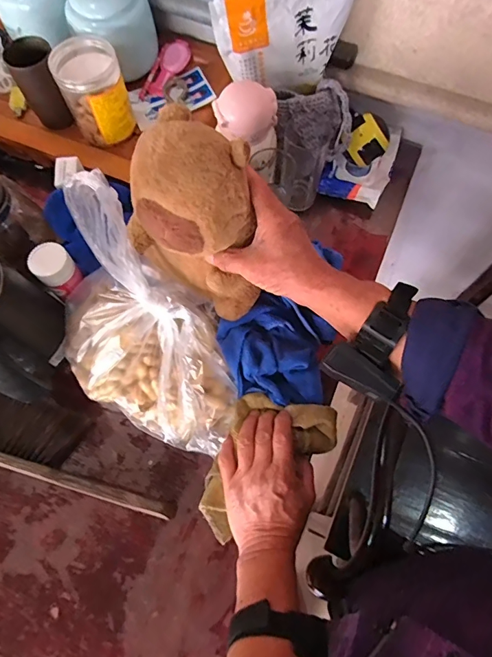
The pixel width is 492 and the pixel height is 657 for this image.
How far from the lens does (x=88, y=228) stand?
0.378 meters

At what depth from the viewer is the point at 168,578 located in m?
0.471

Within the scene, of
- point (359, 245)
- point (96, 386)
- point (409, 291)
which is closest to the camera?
point (409, 291)

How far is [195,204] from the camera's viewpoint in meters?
0.366

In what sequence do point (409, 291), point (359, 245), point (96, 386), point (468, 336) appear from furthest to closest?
point (359, 245)
point (96, 386)
point (409, 291)
point (468, 336)

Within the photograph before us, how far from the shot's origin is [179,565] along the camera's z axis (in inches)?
18.72

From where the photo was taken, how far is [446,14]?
50.4cm

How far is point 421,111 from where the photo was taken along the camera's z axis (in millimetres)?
614

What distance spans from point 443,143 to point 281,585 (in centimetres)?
65.9

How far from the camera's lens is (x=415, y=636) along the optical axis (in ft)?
0.975

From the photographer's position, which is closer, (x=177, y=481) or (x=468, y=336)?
(x=468, y=336)

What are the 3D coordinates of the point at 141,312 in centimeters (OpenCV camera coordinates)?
(-12.1, -1.8, 48.0)

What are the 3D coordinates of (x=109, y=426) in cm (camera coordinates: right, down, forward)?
(-17.4, 12.4, 53.2)

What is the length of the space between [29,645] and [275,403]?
1.219ft

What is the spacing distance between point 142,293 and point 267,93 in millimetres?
293

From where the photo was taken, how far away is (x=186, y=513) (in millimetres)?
494

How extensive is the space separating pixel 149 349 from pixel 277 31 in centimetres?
41.4

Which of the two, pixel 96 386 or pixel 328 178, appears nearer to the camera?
pixel 96 386

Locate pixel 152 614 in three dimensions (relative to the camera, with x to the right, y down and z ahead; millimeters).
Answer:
(-102, 313, 460)

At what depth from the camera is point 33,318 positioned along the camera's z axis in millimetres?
500

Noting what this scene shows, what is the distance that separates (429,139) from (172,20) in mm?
449

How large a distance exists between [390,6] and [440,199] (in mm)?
343

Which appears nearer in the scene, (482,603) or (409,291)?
(482,603)
